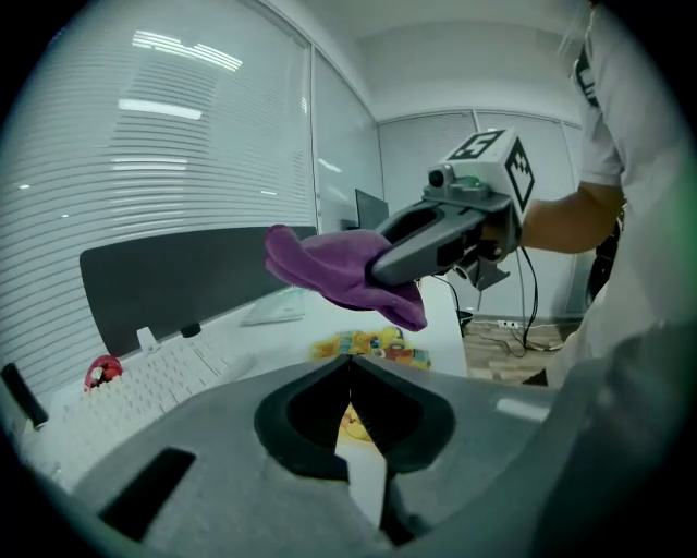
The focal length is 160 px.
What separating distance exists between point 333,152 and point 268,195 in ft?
2.104

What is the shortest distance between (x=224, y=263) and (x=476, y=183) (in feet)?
1.831

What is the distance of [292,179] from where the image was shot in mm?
645

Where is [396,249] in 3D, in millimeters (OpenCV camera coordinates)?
(37, -21, 121)

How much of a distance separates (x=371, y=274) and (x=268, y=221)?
58.0 centimetres

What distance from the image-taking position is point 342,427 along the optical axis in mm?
144

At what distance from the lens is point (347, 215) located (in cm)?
113.6

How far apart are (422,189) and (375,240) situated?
1917 millimetres

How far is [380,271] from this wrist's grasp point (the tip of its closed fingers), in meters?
0.060

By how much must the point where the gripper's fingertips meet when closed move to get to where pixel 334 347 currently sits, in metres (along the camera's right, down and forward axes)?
(-0.033, 0.078, 0.181)

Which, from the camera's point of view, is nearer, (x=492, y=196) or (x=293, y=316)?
(x=492, y=196)

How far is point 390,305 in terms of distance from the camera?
0.119m

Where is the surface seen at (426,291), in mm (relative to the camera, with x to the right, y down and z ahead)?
(263, 51, 523)

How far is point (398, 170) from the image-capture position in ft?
5.418

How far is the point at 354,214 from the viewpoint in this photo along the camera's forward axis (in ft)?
3.995

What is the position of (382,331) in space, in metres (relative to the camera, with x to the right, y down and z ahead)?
(0.070, 0.114, 0.324)

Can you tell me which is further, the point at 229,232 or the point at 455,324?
the point at 229,232

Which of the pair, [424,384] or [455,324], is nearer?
[424,384]

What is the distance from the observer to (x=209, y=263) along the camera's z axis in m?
0.368

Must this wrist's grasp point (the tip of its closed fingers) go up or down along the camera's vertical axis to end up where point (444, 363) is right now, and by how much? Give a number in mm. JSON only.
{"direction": "down", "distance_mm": 84}

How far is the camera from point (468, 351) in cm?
112.5

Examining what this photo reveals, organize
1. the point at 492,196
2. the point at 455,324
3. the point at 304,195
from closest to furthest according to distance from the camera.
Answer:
the point at 492,196 → the point at 455,324 → the point at 304,195

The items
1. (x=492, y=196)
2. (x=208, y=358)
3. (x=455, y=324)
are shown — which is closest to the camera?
(x=492, y=196)

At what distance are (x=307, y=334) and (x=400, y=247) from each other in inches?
11.44

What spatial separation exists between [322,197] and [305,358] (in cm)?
83.6

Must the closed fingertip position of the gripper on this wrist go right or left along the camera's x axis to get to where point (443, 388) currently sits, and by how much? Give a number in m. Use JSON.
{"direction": "right", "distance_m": 0.031}

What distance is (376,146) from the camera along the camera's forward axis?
1579 mm
